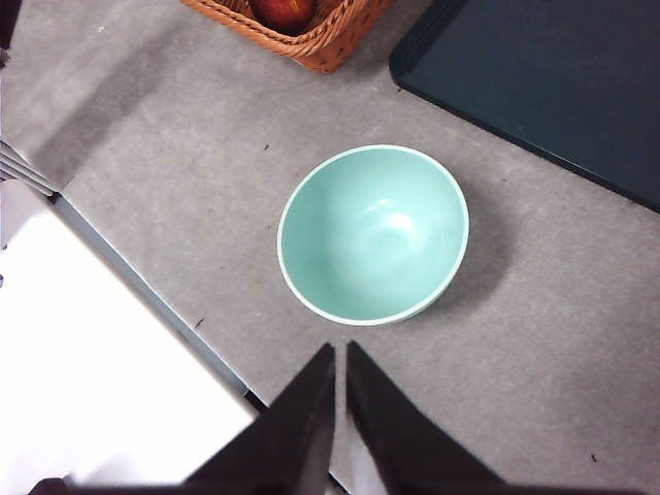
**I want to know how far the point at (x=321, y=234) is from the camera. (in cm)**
33.2 cm

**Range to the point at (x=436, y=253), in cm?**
31.0 cm

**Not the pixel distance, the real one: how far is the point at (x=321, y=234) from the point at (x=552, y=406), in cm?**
18.1 cm

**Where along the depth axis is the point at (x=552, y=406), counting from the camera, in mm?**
271 mm

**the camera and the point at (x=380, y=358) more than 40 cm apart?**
No

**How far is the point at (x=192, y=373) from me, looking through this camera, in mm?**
345 mm

